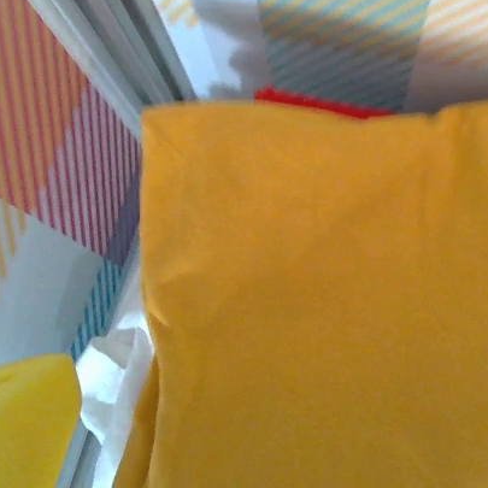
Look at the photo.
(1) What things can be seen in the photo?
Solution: Orange-yellow cloth, bright yellow cloth, white cloth, something red, patterned fabric, pale rails
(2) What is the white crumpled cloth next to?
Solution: The white crumpled cloth is next to the left edge of the large orange-yellow cloth.
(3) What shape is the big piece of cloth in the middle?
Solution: Roughly rectangular
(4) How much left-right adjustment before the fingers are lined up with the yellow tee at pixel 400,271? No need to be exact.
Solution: Right: 4 centimetres
